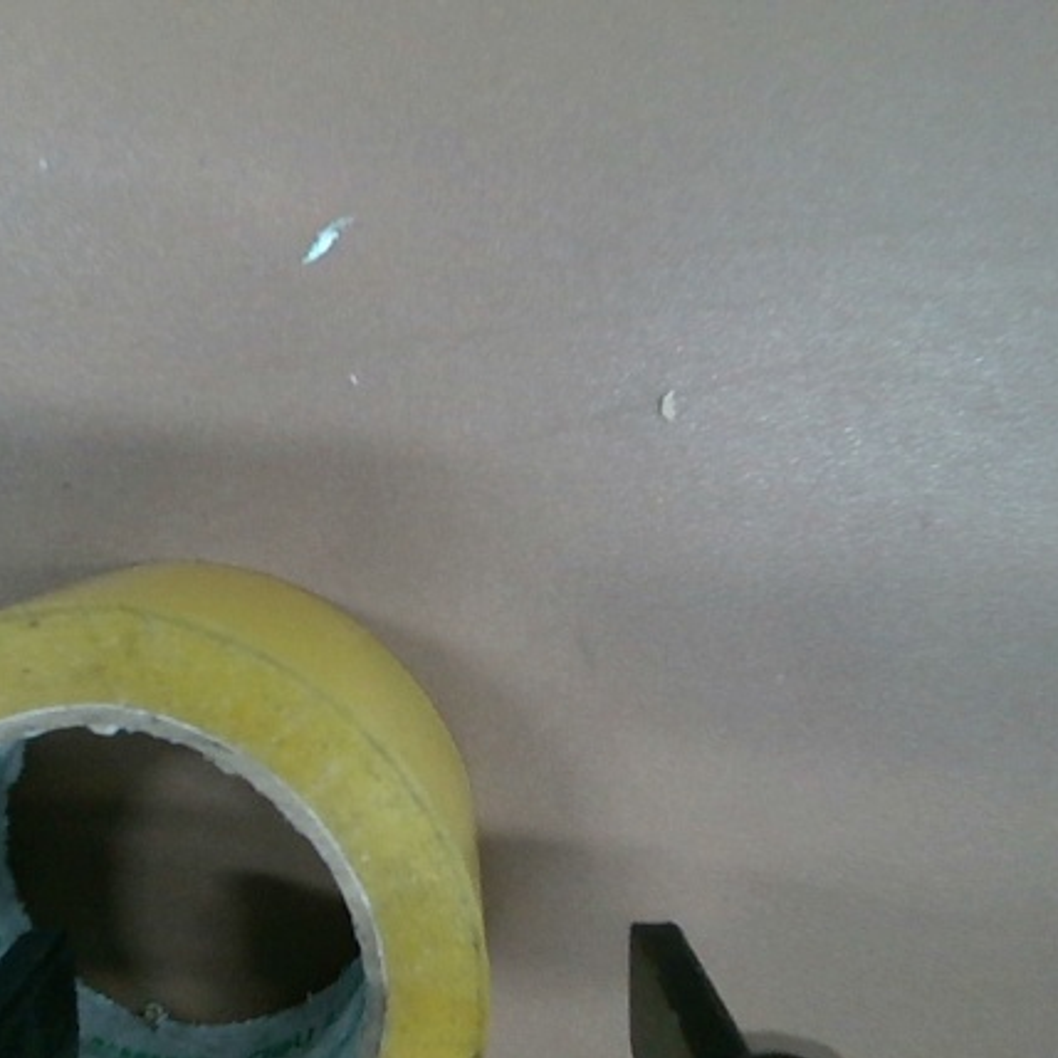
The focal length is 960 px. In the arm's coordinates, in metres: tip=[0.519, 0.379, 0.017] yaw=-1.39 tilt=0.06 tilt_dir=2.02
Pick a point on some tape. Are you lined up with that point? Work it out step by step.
Tape: pixel (339, 718)
Spot straight below the gripper: (360, 912)
Gap right in the image ≈ 0.003 m
Gap up in the image ≈ 0.049 m
Image right, in the arm's axes = (cos(yaw), sin(yaw)) = (cos(-1.39), sin(-1.39)) = (0.180, -0.984)
Image up, in the arm's axes = (-sin(yaw), cos(yaw)) = (0.984, 0.180)
Move = gap right × image right + gap up × image up = 0.003 × (0.180, -0.984) + 0.049 × (0.984, 0.180) = (0.049, 0.006) m
Target = tip + move = (0.519, 0.379) + (0.049, 0.006) = (0.568, 0.385) m
Length of the move = √(0.049² + 0.006²) = 0.049 m
Lined up (within 0.02 m)? 0.049 ≥ 0.02, so no
